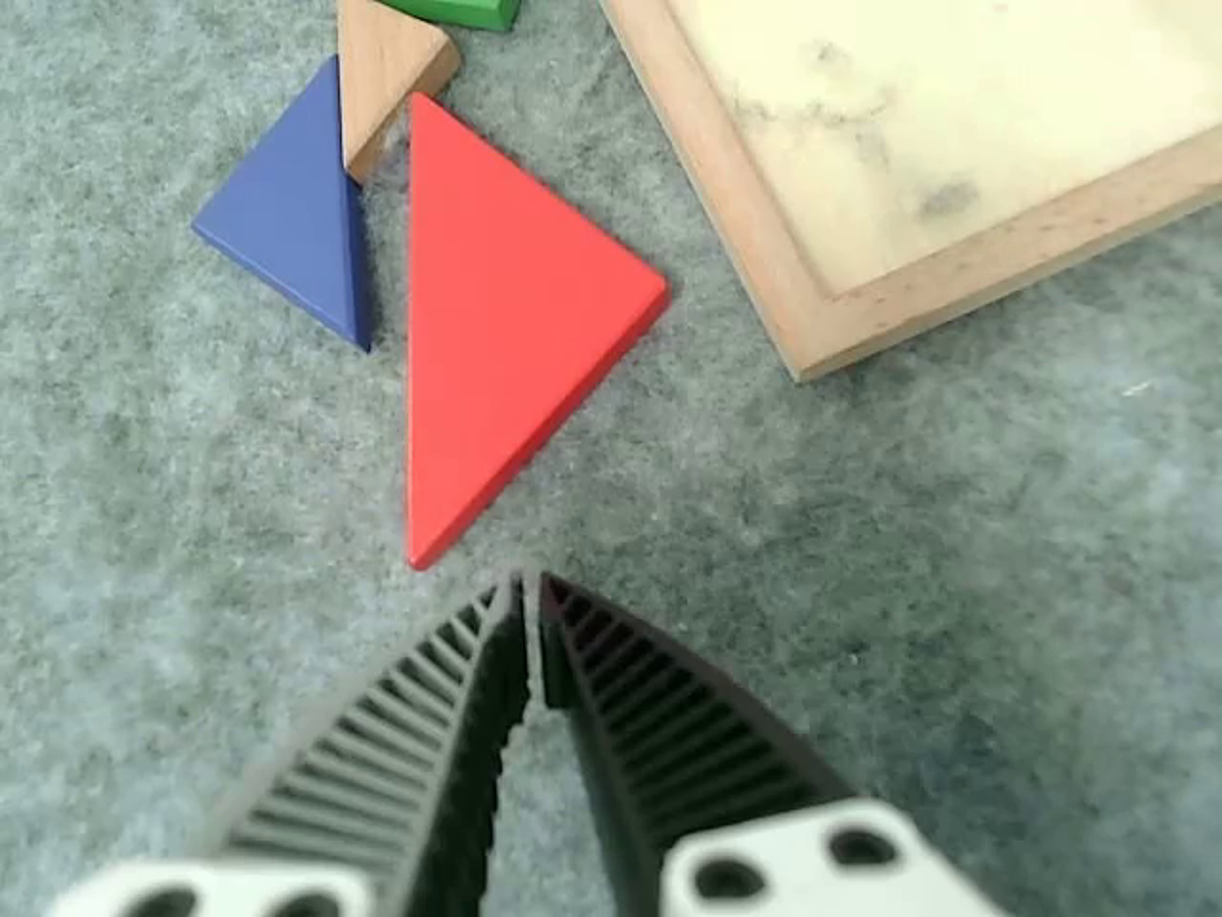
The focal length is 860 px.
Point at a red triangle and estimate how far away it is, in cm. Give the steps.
Pixel: (501, 325)
Opposite edges: (407, 331), (646, 331)
Size in pixels = 646 − 407 = 239 px
True size ≈ 4.4 cm
Distance = focal length × true size ÷ size in pixels = 860 × 4.4 ÷ 239 = 15.8 cm
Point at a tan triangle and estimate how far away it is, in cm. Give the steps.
Pixel: (390, 69)
Opposite edges: (340, 91), (443, 88)
Size in pixels = √((443 − 340)² + (91 − 88)²) = 103 px
True size ≈ 2.1 cm
Distance = focal length × true size ÷ size in pixels = 860 × 2.1 ÷ 103 = 17.5 cm
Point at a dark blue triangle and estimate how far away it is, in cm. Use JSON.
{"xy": [298, 211], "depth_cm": 17.1}
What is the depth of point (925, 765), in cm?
13.7
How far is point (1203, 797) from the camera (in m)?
0.130
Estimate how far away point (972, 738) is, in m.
0.137
